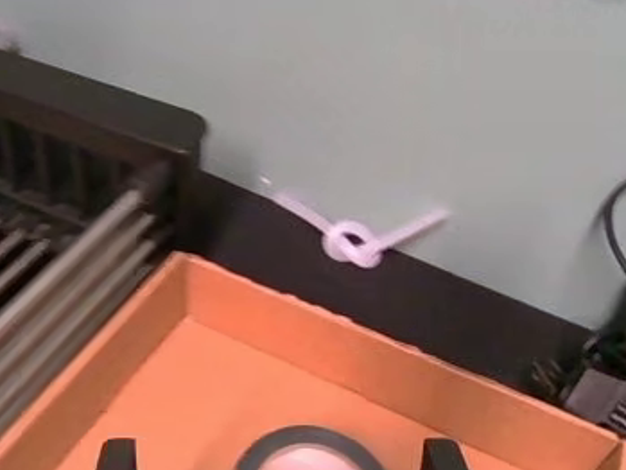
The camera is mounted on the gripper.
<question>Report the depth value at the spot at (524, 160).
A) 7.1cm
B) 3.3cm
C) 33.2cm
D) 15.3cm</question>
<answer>C</answer>
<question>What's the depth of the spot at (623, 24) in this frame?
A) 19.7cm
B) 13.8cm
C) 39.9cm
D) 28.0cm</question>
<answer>D</answer>
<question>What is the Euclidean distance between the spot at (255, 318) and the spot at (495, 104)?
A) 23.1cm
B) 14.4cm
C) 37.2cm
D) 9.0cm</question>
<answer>B</answer>
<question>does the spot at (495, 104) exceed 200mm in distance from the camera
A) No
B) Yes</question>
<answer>B</answer>
